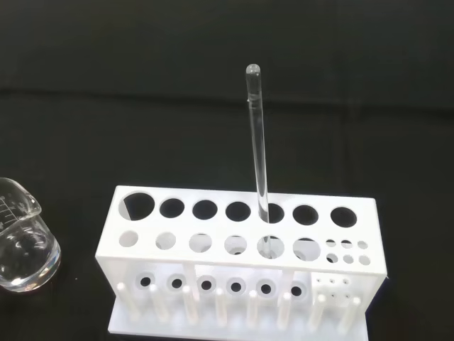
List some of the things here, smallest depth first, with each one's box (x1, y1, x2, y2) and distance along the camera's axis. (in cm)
glass stirring rod: [245, 64, 271, 258], 23.6 cm
white test tube rack: [96, 186, 387, 341], 34.5 cm
clear glass beaker: [0, 178, 60, 292], 43.1 cm

